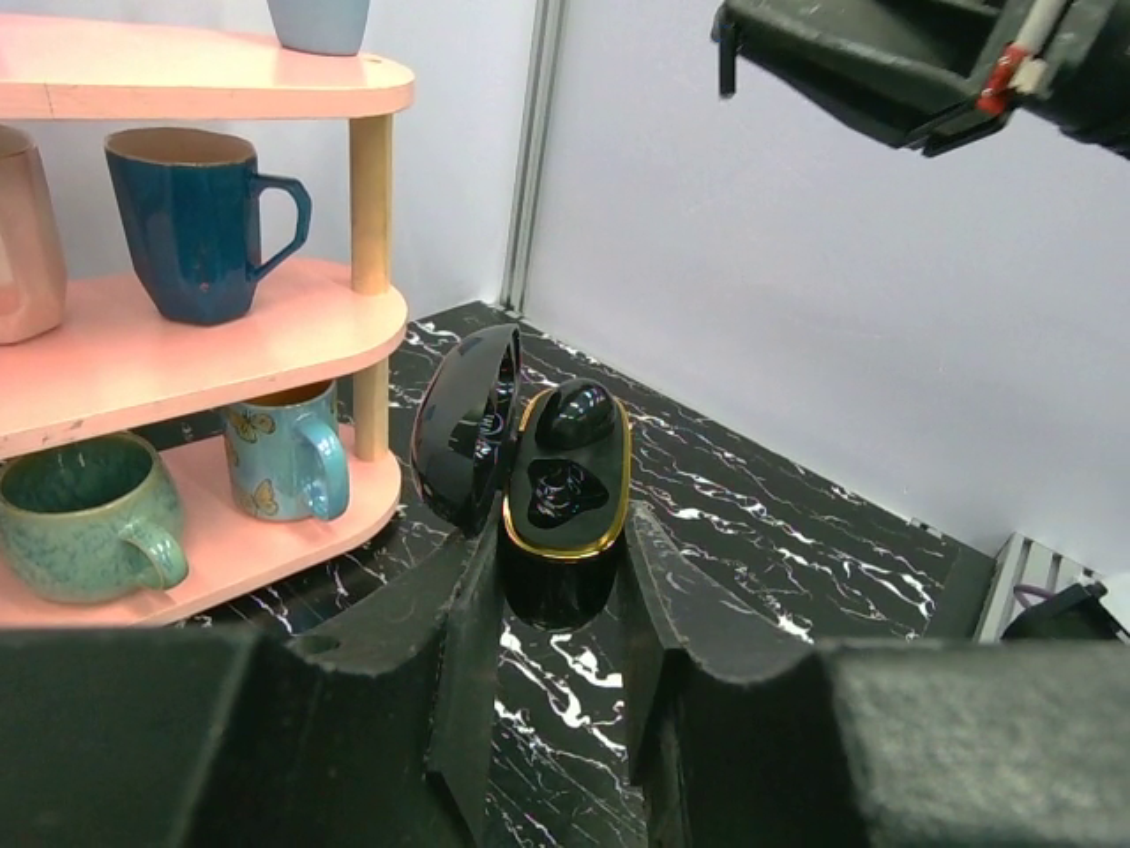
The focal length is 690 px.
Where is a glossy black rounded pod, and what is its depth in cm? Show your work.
Location: (461, 451)
Edges: (417, 417), (512, 433)
Size in the image = sqrt((512 - 417)^2 + (433 - 417)^2) = 96 px
True size: about 1.8 cm
Distance = focal length * true size / size in the image = 690 * 1.8 / 96 = 12.9 cm
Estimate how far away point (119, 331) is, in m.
0.442
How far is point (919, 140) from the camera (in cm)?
24.6
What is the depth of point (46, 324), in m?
0.419
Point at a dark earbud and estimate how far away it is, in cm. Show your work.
Location: (578, 416)
Edges: (541, 414), (615, 414)
Size in the image = 615 - 541 = 74 px
True size: about 1.5 cm
Distance = focal length * true size / size in the image = 690 * 1.5 / 74 = 14.0 cm
